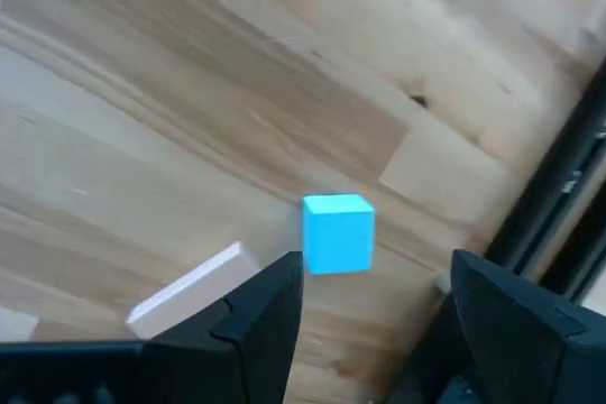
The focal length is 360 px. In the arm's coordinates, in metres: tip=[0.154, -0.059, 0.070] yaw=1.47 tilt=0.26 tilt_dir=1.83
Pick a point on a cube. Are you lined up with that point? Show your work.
Cube: at (338, 214)
Spot straight below the gripper: (340, 210)
Offset right in the picture ≈ -0.002 m
Offset up in the picture ≈ -0.001 m
Picture right, in the arm's axes = (cos(yaw), sin(yaw)) = (cos(1.47), sin(1.47)) = (0.101, 0.995)
Picture up, in the arm's axes = (-sin(yaw), cos(yaw)) = (-0.995, 0.101)
Move = offset right * picture right + offset up * picture up = -0.002 * (0.101, 0.995) + (-0.001) * (-0.995, 0.101) = (0.001, -0.002) m
Goal = tip + move = (0.154, -0.059) + (0.001, -0.002) = (0.155, -0.061) m
Length of the move = sqrt(0.001^2 + (-0.002)^2) = 0.002 m
Lined up (within 0.02 m)? 0.002 < 0.02, so yes
